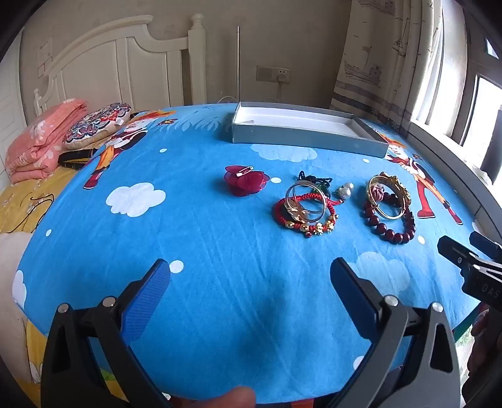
How much distance separates the camera from the patterned cushion? Around 0.531 m.
Hey, how wide's the red flower brooch? Around 0.044 m.
Estimate depth: the white headboard. Around 0.692 m.
What's the camera's distance to the blue cartoon bedsheet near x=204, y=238? Around 0.166 m.
